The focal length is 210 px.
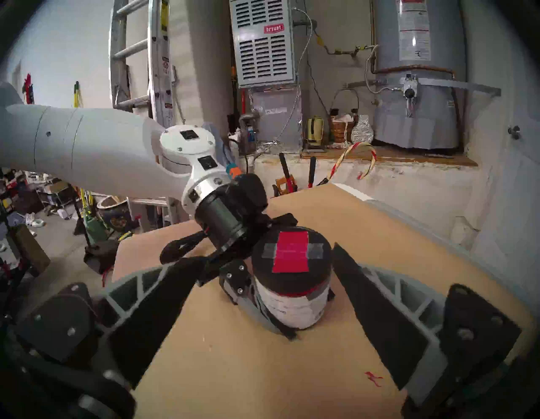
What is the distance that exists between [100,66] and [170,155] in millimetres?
2070

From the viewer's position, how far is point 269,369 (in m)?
0.168

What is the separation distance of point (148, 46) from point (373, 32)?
1404mm

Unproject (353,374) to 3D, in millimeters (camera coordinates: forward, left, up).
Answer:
(155, -76, -150)

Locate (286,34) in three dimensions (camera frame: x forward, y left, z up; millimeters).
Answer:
(1012, -109, 931)

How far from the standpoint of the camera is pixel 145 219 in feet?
4.686

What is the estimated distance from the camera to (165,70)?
3.355 feet

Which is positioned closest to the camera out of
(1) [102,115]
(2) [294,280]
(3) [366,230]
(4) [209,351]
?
(2) [294,280]

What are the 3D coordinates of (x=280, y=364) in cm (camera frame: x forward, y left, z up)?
(17.1, -1.2, -14.7)

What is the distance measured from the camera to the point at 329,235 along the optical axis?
1.069 feet

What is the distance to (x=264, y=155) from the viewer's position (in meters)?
1.479

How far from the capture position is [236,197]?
205 mm

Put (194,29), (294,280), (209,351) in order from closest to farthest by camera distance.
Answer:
(294,280) < (209,351) < (194,29)

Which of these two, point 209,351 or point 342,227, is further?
point 342,227

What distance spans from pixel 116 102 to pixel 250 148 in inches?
36.81

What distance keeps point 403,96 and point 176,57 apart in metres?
1.448

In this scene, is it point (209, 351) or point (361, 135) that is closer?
point (209, 351)

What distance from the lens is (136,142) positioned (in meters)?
0.222

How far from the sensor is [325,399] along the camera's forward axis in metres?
0.140

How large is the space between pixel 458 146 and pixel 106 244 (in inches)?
106.89

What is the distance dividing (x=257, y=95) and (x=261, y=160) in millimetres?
449

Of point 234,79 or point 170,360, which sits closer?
point 170,360

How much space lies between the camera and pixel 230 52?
151.2 cm
